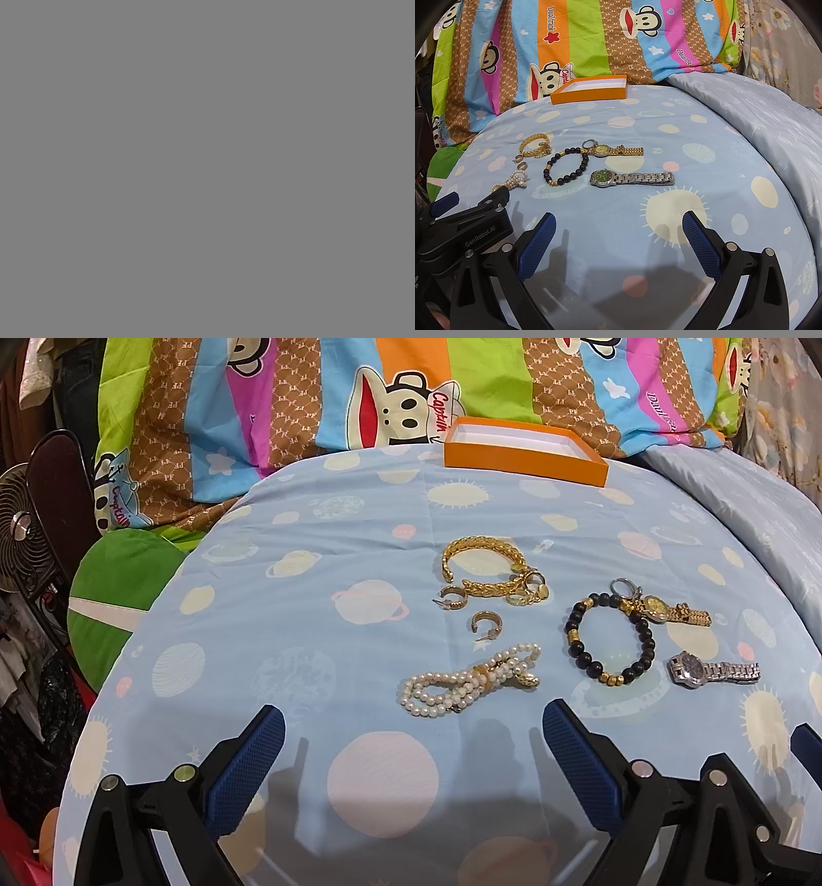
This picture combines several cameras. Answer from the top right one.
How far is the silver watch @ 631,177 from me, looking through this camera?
6.7 inches.
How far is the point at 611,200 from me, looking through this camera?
6.2 inches.
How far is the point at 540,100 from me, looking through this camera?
17.1 inches.
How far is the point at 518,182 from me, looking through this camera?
6.8 inches.
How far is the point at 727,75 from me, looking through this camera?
21.4 inches.
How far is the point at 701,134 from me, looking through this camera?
9.2 inches.
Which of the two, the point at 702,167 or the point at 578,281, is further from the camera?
The point at 702,167.
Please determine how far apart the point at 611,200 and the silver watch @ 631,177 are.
1.3 inches.
